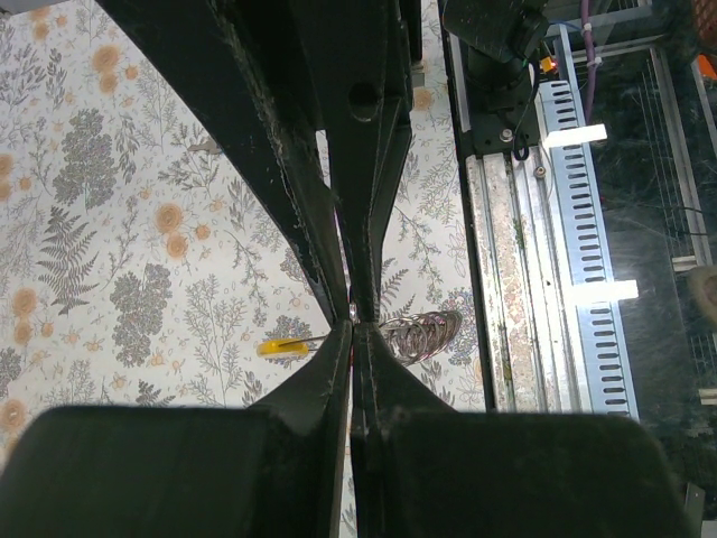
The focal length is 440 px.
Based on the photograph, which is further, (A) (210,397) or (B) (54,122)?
(B) (54,122)

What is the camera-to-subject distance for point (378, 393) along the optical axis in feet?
0.273

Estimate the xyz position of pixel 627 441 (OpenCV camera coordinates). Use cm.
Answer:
(2.0, 1.2, 3.2)

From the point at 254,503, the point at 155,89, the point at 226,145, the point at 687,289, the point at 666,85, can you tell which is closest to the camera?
the point at 254,503

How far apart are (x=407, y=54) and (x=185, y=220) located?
1.577 feet

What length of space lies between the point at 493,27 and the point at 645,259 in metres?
0.268

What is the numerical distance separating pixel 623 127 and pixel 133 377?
2.065 feet

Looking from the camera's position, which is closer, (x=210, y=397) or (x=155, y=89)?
(x=210, y=397)

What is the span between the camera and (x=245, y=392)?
1.630 feet

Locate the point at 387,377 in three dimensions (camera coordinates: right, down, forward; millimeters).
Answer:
(6, 22, 93)

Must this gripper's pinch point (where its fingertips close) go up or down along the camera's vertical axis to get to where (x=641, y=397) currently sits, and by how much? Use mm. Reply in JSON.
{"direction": "down", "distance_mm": 99}

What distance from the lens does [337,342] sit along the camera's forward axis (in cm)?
11.7

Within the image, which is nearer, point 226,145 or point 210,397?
point 226,145

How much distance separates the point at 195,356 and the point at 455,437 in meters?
0.534

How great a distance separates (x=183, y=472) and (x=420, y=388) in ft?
0.205

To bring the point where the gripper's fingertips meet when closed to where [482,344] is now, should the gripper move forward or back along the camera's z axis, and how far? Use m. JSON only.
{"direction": "forward", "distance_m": 0.306}

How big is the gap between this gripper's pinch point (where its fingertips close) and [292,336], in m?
0.359

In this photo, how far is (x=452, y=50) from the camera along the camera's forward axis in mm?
518

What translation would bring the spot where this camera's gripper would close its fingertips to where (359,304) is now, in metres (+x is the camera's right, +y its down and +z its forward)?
(0.003, -0.009, -0.003)

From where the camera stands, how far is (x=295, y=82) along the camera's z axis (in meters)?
0.109

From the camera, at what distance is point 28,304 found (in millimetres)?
583

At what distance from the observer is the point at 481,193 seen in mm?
480

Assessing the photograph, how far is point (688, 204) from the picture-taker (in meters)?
0.432

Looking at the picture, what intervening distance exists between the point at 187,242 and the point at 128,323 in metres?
0.126

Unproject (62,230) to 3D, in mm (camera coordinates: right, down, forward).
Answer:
(-411, -61, 592)

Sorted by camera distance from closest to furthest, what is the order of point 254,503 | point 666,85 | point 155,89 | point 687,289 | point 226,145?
point 254,503 < point 226,145 < point 687,289 < point 666,85 < point 155,89

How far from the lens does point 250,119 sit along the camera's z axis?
10.8 centimetres
